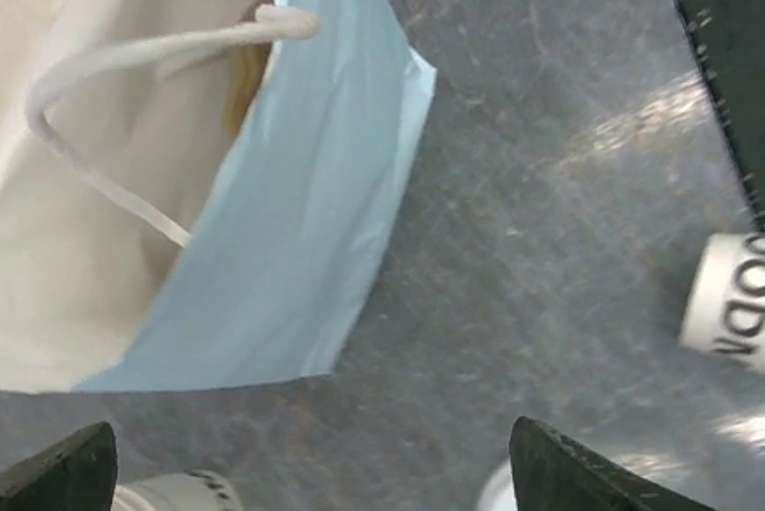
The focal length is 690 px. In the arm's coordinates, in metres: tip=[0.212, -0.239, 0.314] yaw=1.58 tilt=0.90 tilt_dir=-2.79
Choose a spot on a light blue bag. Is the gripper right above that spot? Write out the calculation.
Light blue bag: pixel (260, 301)
Spot straight below the gripper: (505, 358)
Error right in the picture: about -0.072 m
Error up in the picture: about 0.033 m
Picture right, in the arm's axes = (cos(yaw), sin(yaw)) = (cos(1.58), sin(1.58)) = (-0.009, 1.000)
Picture up, in the arm's axes = (-sin(yaw), cos(yaw)) = (-1.000, -0.009)
Move = error right * picture right + error up * picture up = -0.072 * (-0.009, 1.000) + 0.033 * (-1.000, -0.009) = (-0.032, -0.072) m
Goal = tip + move = (0.212, -0.239) + (-0.032, -0.072) = (0.180, -0.311) m
Length of the move = sqrt((-0.032)^2 + (-0.072)^2) = 0.079 m
Lined up (within 0.02 m)? 0.079 >= 0.02, so no
